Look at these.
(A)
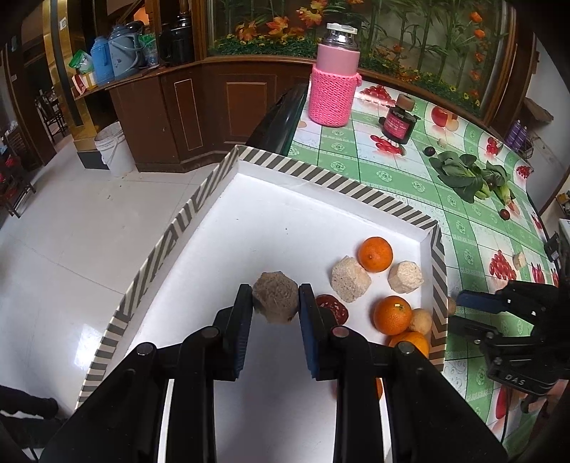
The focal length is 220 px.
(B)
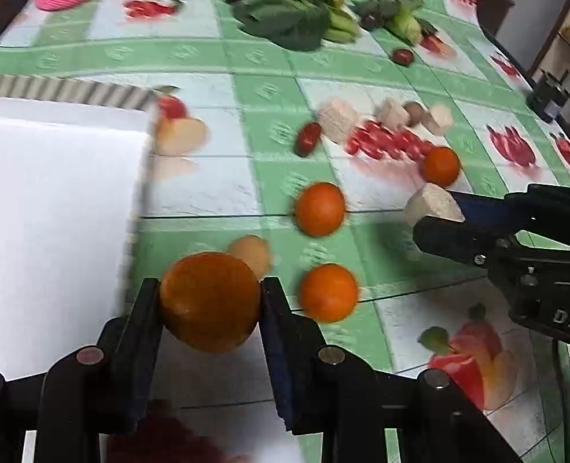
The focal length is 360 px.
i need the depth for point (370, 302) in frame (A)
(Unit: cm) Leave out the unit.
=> 16.5
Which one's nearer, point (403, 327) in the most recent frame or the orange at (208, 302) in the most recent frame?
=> orange at (208, 302) in the most recent frame
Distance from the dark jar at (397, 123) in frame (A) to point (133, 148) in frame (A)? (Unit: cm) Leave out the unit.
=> 157.0
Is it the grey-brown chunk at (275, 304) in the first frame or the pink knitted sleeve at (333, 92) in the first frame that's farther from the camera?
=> pink knitted sleeve
